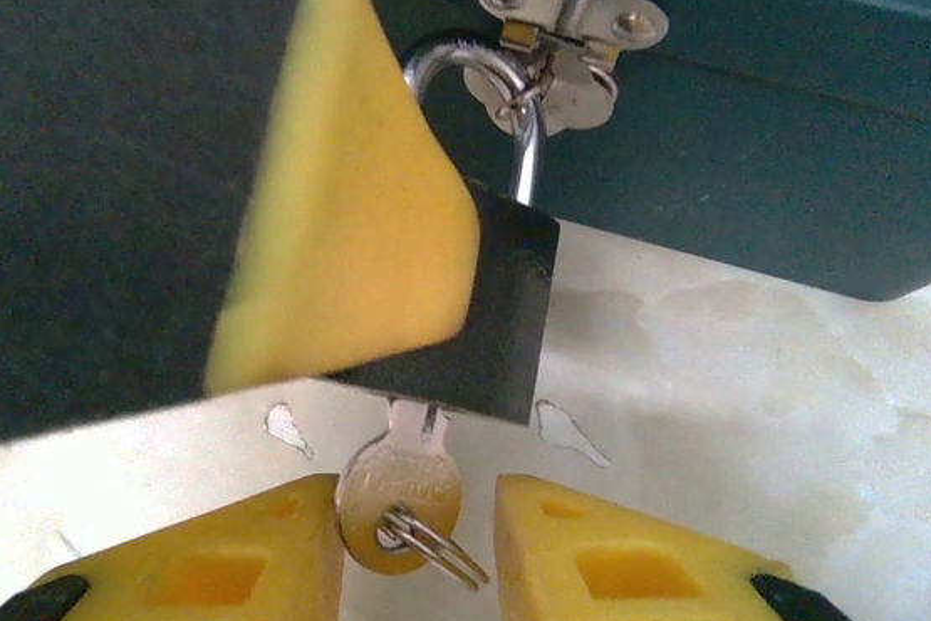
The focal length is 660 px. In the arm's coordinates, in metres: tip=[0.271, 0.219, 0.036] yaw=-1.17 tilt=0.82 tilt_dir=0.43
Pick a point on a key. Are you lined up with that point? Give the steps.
Key: pixel (400, 487)
Where the gripper would land if it went straight down: (420, 508)
Gap right in the image ~ -0.003 m
Gap up in the image ~ 0.002 m
Image right, in the arm's axes = (cos(yaw), sin(yaw)) = (cos(-1.17), sin(-1.17)) = (0.390, -0.921)
Image up, in the arm's axes = (-sin(yaw), cos(yaw)) = (0.921, 0.390)
Move = gap right * image right + gap up * image up = -0.003 * (0.390, -0.921) + 0.002 * (0.921, 0.390) = (0.001, 0.004) m
Target = tip + move = (0.271, 0.219) + (0.001, 0.004) = (0.272, 0.223) m
Length of the move = sqrt(0.001**2 + 0.004**2) = 0.004 m
Lined up (within 0.02 m)? 0.004 < 0.02, so yes
